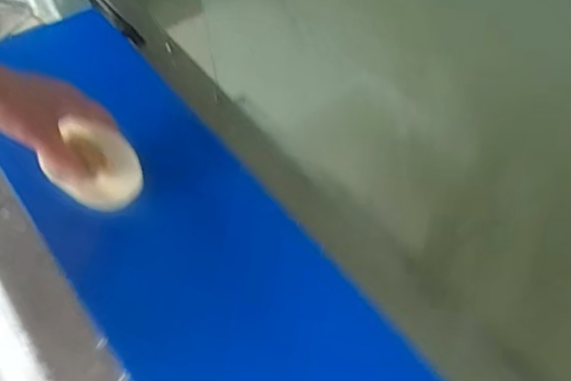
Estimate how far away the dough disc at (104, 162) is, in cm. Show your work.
Edge pixels: (58, 127), (144, 183)
Actual span ≈ 9.8 cm
Span in the image = √((144 - 58)² + (183 - 127)²) = 103 px
Focal length ≈ 580 px
Distance from the camera = focal length · actual span / span in the image = 580 · 9.8 / 103 = 55.2 cm
